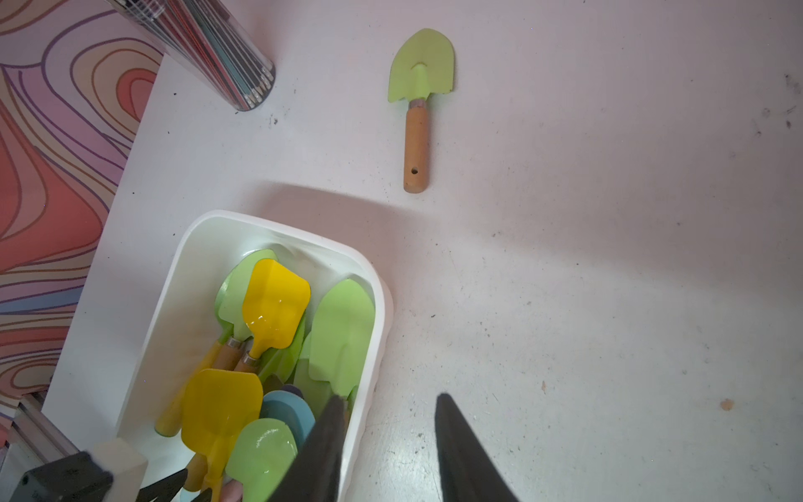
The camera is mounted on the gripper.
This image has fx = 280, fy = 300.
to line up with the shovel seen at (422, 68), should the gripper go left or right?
Right

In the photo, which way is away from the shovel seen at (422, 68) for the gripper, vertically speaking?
Down

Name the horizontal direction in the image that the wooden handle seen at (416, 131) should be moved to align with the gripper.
Left

